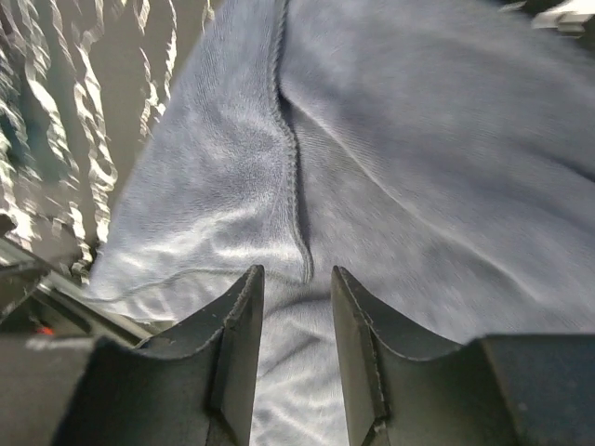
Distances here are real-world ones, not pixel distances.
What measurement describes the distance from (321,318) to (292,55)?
0.155m

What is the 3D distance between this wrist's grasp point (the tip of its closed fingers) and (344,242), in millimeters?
65

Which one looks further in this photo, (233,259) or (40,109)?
(40,109)

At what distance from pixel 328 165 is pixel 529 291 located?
11.5 centimetres

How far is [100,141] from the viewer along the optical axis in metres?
0.271

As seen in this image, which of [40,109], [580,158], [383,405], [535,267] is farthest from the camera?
[40,109]

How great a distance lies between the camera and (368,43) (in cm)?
16.5

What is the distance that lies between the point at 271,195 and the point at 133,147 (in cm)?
11.6

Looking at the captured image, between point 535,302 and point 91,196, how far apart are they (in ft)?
1.049

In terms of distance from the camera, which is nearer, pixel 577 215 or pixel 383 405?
pixel 383 405

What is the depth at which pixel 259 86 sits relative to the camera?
19.7cm

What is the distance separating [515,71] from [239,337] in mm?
146

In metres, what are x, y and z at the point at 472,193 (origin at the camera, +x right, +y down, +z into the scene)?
(0.079, -0.015, 0.168)

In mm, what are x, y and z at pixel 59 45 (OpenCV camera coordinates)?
(-171, -128, 255)

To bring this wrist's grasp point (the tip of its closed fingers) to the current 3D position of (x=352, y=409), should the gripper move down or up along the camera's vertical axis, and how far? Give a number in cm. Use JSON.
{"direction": "down", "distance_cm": 2.8}

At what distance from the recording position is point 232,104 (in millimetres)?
208

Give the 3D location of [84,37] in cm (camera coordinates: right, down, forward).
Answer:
(-14.6, -12.7, 24.2)

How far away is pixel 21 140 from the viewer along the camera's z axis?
12.50 inches

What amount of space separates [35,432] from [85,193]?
32.1 cm

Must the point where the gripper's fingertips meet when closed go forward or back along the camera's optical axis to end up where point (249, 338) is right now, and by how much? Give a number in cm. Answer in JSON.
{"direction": "back", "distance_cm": 4.4}

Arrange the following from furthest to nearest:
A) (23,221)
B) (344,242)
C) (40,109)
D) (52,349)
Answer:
1. (23,221)
2. (40,109)
3. (344,242)
4. (52,349)

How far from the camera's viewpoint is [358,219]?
0.199 meters

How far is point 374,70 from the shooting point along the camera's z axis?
0.168 m

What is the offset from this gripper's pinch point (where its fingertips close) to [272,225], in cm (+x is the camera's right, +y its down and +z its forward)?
(-1.6, -2.0, 7.7)

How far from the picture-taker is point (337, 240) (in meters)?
0.209

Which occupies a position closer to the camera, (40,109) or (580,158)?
(580,158)

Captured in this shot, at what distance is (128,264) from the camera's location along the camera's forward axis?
0.294 meters
